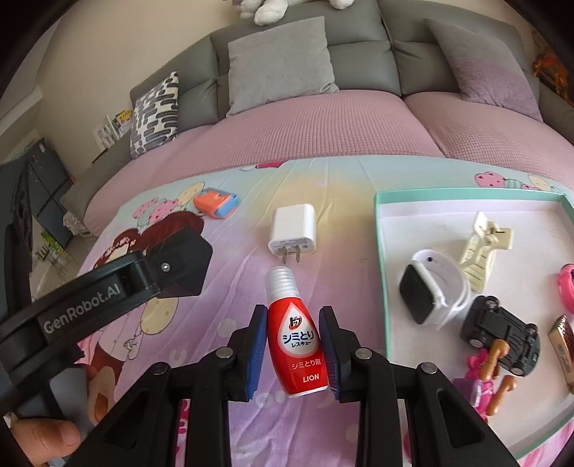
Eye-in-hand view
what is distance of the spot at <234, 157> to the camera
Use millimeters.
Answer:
411 mm
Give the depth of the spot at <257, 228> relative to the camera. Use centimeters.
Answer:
24.2 cm
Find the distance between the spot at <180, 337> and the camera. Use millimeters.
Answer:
183 mm
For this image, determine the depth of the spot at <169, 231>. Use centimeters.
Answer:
28.9 cm
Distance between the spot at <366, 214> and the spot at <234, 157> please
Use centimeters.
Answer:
31.8 cm
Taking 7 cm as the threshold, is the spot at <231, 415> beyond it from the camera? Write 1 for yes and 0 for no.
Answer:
1
